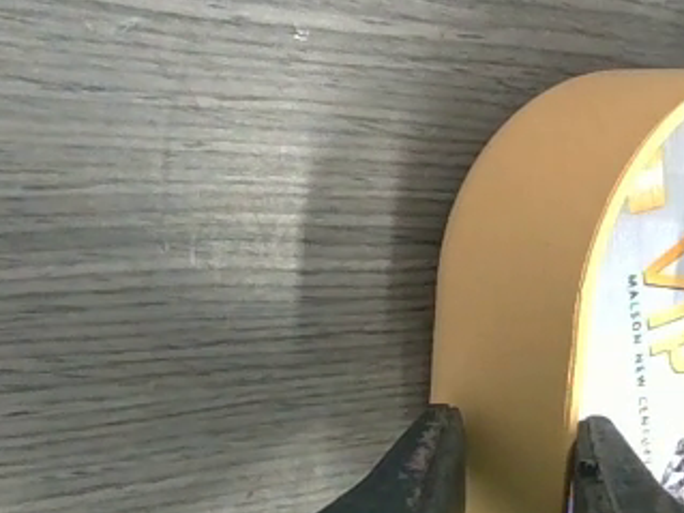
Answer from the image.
Prompt: From this vantage point, how far off is the spot at 372,97?
Response: 6.0 inches.

Prompt: How far is the spot at 52,211 from me, looking through this camera?
Response: 5.2 inches.

Prompt: does the spot at 155,391 exceed 7.2 inches in distance from the camera
(Y/N)
Response: N.

Prompt: How much farther from the camera is the spot at 659,204 than the spot at 552,393?
Response: 1.3 inches.

Prompt: Camera distance of the spot at 640,200?
Response: 6.2 inches.

